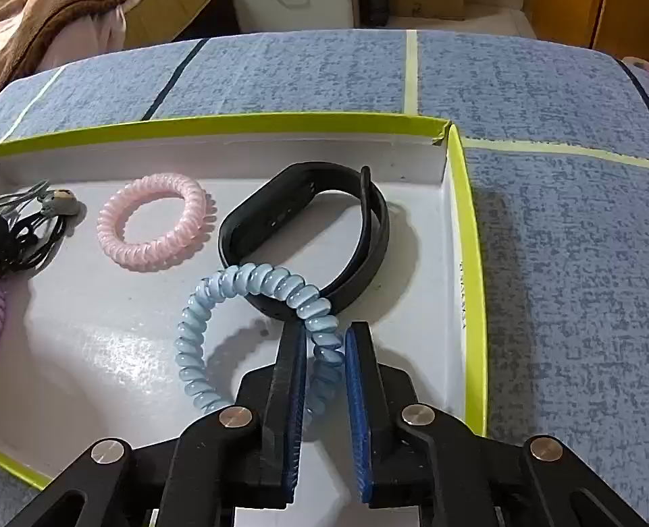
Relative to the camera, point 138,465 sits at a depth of 7.0 centimetres.
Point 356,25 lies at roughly 118.7 centimetres from the camera.
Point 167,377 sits 13.5 centimetres from the camera.
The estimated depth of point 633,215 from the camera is 14.7 centimetres.
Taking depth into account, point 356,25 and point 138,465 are 138.6 centimetres apart.
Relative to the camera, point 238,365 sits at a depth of 13.5 centimetres.
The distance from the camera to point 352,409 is 9.1 centimetres.
